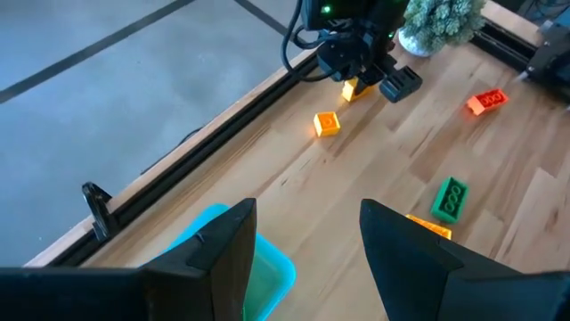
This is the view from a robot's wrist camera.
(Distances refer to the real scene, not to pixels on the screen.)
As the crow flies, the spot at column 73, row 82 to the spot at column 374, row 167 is 1.782 meters.
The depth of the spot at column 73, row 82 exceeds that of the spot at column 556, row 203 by 1.102 meters.
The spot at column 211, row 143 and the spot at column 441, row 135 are 0.394 meters apart.
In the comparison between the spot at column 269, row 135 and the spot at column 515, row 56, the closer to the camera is the spot at column 269, row 135.
